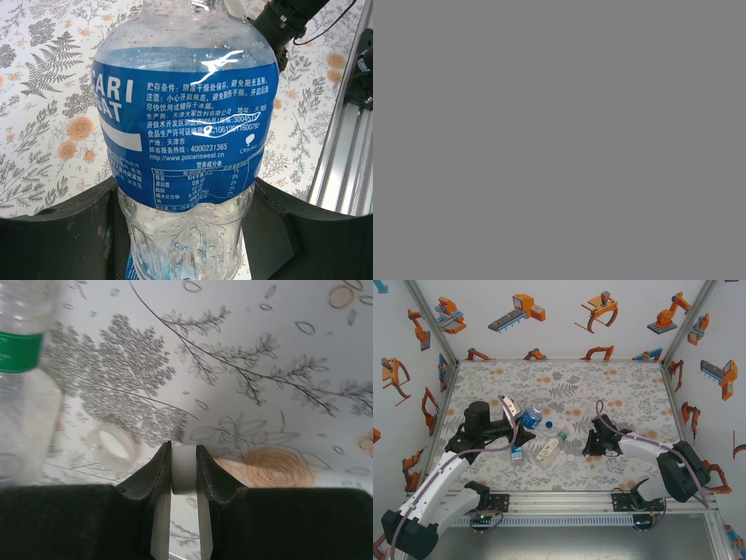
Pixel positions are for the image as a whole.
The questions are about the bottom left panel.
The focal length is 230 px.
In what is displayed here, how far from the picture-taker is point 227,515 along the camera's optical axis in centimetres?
4.6

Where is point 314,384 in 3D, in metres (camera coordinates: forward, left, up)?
(0.101, -0.056, 0.015)

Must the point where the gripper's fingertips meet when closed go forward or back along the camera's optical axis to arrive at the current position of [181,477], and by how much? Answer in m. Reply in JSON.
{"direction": "back", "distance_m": 0.019}

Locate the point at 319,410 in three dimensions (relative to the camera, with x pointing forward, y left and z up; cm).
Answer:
(10.5, -6.1, 0.4)

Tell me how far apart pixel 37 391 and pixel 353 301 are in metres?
0.223

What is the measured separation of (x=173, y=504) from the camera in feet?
0.645

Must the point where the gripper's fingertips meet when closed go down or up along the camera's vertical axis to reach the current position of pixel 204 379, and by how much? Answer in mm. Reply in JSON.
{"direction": "up", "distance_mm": 40}

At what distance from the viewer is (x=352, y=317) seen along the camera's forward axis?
0.084 metres

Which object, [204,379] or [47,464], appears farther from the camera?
[47,464]

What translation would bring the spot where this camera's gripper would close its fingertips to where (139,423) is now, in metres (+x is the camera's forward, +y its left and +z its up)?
(0.013, 0.033, 0.016)

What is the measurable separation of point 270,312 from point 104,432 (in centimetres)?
13.6

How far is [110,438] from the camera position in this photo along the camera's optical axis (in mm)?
172

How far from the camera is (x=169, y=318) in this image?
11.4 centimetres

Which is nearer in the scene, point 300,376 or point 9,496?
point 9,496

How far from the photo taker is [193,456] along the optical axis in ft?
0.439

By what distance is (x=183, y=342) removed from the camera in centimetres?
11.7

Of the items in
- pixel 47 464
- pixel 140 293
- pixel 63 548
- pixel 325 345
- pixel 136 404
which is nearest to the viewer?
pixel 63 548

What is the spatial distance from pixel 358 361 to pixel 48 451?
10.84 inches

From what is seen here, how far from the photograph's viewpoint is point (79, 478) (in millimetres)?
248

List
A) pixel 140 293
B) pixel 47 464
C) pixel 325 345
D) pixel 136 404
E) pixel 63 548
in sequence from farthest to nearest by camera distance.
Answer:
pixel 47 464, pixel 136 404, pixel 140 293, pixel 325 345, pixel 63 548

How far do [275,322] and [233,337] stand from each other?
1.9 centimetres

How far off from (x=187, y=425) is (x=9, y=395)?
19.2cm

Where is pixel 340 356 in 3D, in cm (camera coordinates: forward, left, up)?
(9.1, -6.2, 2.5)

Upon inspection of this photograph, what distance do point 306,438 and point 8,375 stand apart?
0.799 feet

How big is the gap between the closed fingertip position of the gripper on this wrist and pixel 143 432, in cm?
3.5

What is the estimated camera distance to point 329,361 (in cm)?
9.4

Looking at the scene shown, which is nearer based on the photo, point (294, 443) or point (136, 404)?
point (294, 443)
